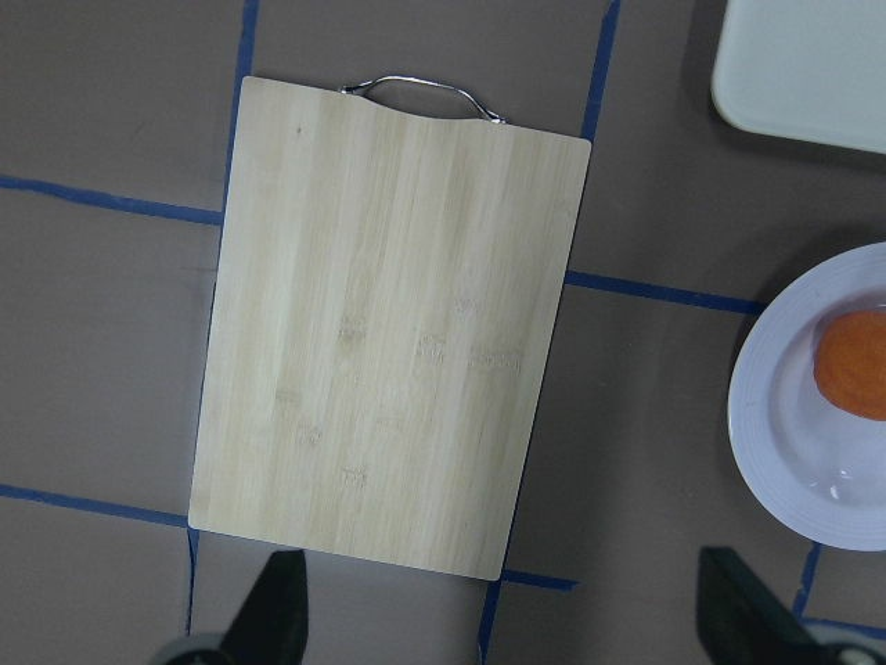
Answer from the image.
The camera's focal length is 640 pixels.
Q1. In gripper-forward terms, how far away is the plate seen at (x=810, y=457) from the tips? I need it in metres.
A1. 0.310 m

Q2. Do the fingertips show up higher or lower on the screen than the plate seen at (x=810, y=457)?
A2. lower

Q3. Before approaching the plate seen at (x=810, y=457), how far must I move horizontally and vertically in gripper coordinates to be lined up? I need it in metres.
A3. 0.254 m to the right, 0.068 m down

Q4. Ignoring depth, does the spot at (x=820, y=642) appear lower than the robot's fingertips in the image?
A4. yes

